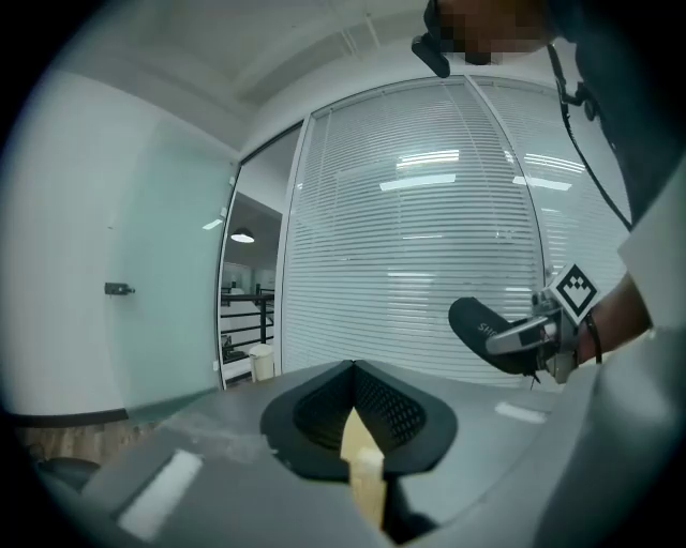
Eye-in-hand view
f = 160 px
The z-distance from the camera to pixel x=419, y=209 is 0.58 m.
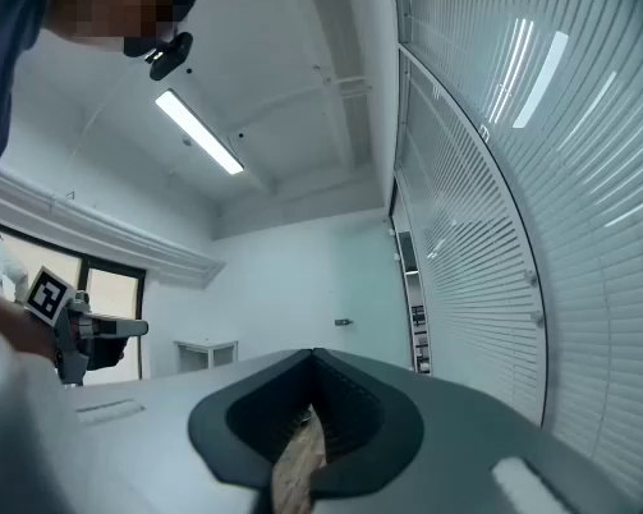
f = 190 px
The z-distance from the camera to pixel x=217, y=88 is 1.51 m.
